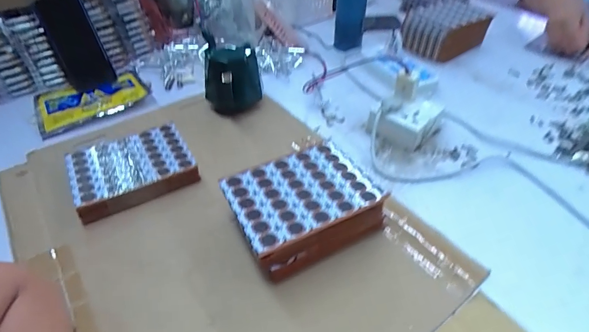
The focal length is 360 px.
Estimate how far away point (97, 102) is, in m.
0.653
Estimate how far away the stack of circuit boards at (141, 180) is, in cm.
49.4
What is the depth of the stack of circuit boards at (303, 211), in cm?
41.9
